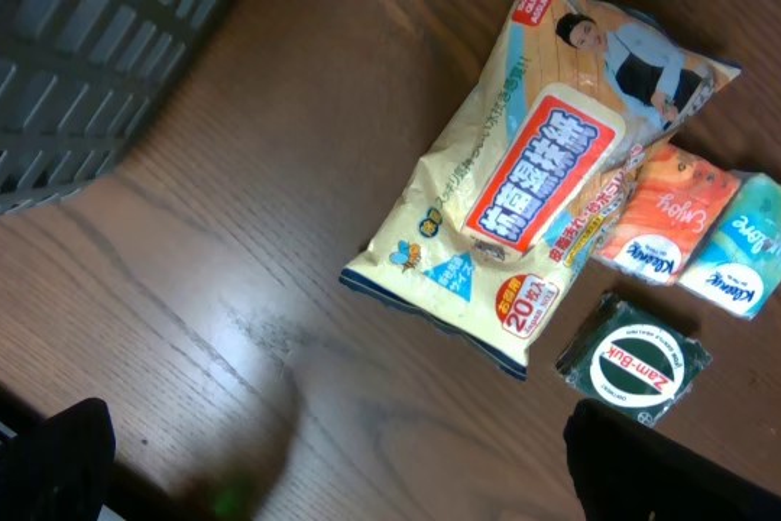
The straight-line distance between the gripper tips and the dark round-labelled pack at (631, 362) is 0.268 meters.
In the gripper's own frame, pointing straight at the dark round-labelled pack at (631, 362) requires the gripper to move down.
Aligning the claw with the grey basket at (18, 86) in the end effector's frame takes 0.113 meters left and 0.055 meters up.
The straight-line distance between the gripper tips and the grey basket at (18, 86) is 0.164 meters.
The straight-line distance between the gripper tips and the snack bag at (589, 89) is 0.230 meters.
